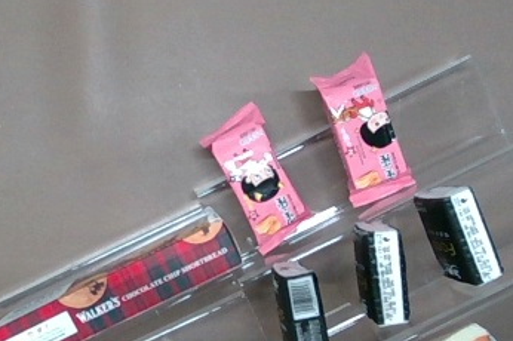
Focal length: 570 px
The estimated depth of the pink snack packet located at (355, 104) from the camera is 488 mm.
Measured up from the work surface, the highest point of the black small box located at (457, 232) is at 143 mm.
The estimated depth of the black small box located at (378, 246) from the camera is 425 mm.
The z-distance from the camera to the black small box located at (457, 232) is 427 mm.
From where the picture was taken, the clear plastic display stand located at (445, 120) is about 554 mm away.
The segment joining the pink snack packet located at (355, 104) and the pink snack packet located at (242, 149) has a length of 103 mm.
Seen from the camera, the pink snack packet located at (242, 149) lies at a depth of 493 mm.
